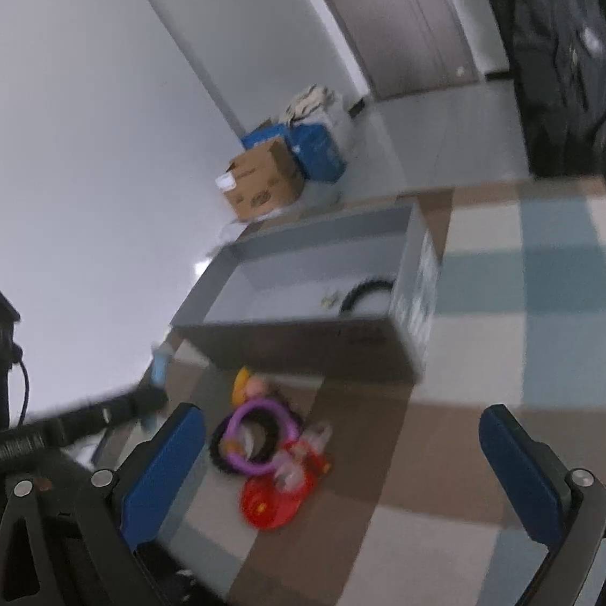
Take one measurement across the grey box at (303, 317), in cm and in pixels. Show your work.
True span ≈ 11.4 cm
Edge pixels: (299, 374), (311, 218)
Span in the image = sqrt((311 - 299)^2 + (374 - 218)^2) = 156 px
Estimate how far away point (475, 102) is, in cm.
155.0
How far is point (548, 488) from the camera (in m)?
0.060
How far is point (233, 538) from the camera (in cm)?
16.0
